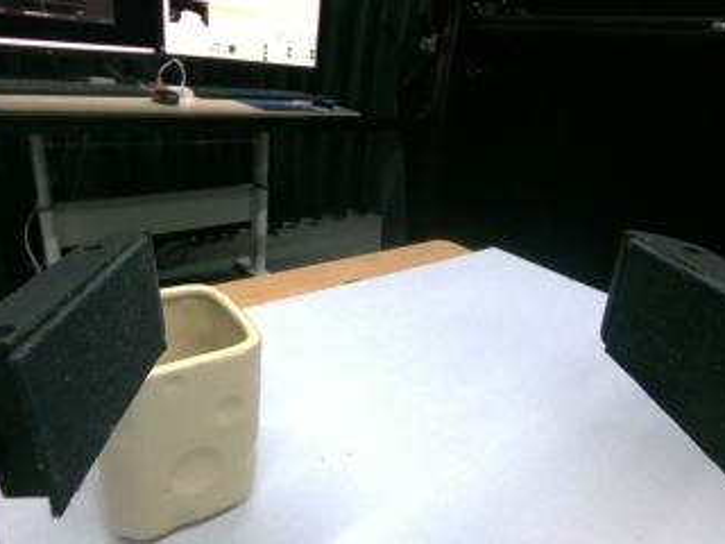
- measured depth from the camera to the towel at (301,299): Not in the image
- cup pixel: (180,429)
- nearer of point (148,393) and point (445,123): Point (148,393)
